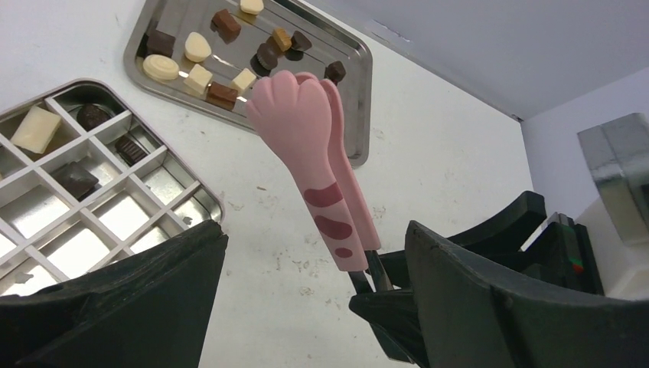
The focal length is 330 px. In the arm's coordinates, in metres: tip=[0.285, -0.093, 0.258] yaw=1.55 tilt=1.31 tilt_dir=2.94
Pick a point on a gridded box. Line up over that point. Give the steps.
Gridded box: at (153, 161)
Spot straight below the gripper: (188, 275)
Error right in the picture ≈ -0.056 m
Error up in the picture ≈ 0.100 m
Picture right, in the arm's axes = (cos(yaw), sin(yaw)) = (cos(1.55), sin(1.55)) = (0.021, 1.000)
Picture up, in the arm's axes = (-sin(yaw), cos(yaw)) = (-1.000, 0.021)
Move = error right × picture right + error up × picture up = -0.056 × (0.021, 1.000) + 0.100 × (-1.000, 0.021) = (-0.101, -0.054) m
New position = tip + move = (0.285, -0.093) + (-0.101, -0.054) = (0.184, -0.147) m
Distance to move = √((-0.101)² + (-0.054)²) = 0.115 m
Already lined up (within 0.02 m)? 0.115 ≥ 0.02, so no
